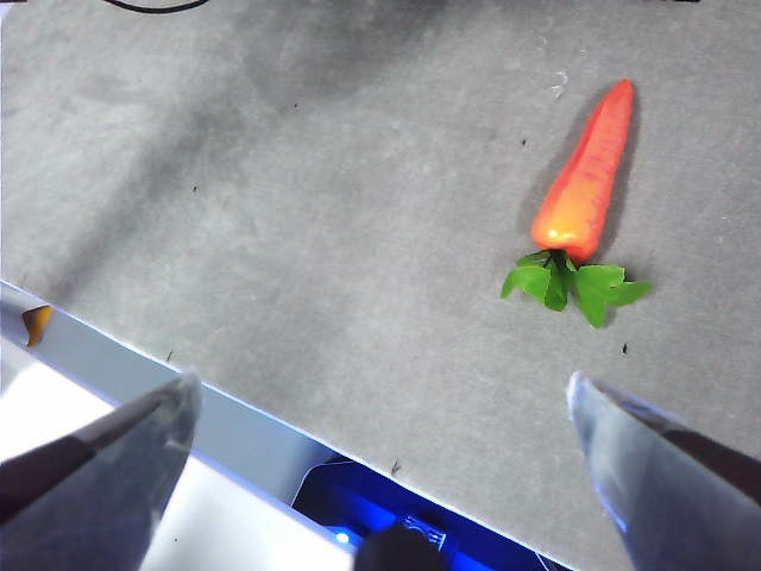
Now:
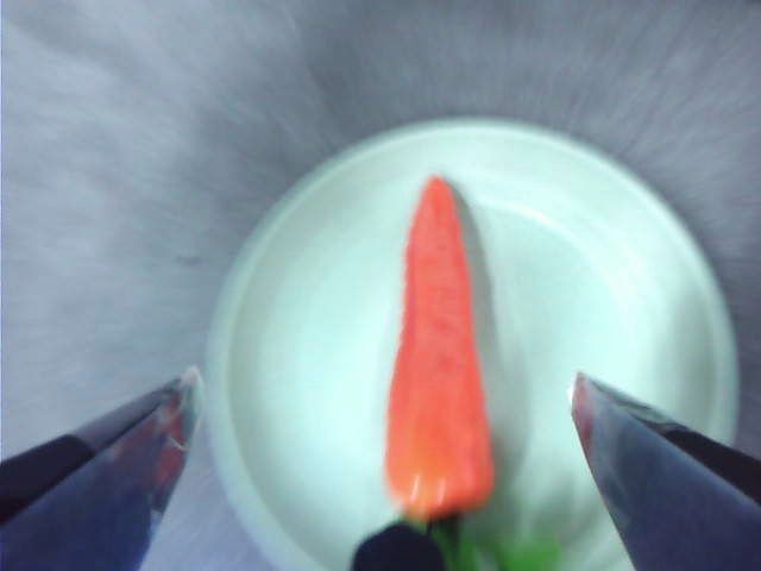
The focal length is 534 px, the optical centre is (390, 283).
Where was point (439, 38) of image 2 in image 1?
[313, 51]
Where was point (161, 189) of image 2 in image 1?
[176, 159]
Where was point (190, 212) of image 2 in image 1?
[193, 166]
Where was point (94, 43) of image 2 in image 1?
[129, 94]
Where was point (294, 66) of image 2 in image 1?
[241, 81]
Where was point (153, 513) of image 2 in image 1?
on the gripper
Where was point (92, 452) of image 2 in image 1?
on the gripper
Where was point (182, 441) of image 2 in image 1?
on the gripper
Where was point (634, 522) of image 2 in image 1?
on the gripper
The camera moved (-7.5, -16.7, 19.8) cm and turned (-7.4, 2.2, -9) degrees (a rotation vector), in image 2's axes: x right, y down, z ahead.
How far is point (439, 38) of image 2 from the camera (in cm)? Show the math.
In image 1: (313, 51)
Lens distortion: small
With the camera's turn undone = (313, 51) rotated by (7.4, -2.2, 9) degrees = (332, -50)
Shift in x = 332 - 439 = -107 px
Pixels from centre = 332 - 390 = -58 px
Depth = (focal length * move right - pixels from centre * move ahead) / shift = (534 * (-7.5) - (-58) * 19.8) / (-107) = (-4005 - (-1148.4)) / (-107) = -2856.6 / (-107) = 26.7 cm
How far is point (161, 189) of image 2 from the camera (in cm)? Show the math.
In image 1: (176, 159)
Lens distortion: small
With the camera's turn undone = (176, 159) rotated by (7.4, -2.2, 9) degrees = (171, 45)
Shift in y = 45 - 189 = -144 px
Pixels from centre = 45 - 283 = -238 px
Depth = (focal length * move down - pixels from centre * move ahead) / shift = (534 * (-16.7) - (-238) * 19.8) / (-144) = (-8917.8 - (-4712.4)) / (-144) = -4205.4 / (-144) = 29.2 cm
